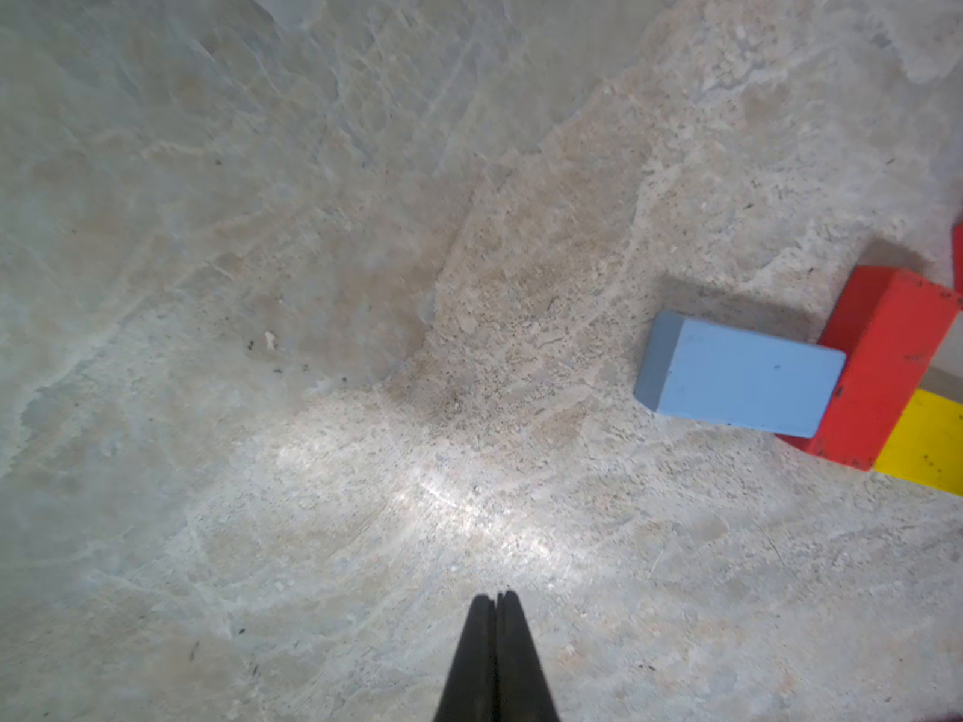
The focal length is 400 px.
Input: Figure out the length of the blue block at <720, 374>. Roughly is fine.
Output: ~6 cm
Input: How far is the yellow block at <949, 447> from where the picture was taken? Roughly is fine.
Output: ~15 cm
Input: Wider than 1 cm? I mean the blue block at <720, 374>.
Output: yep
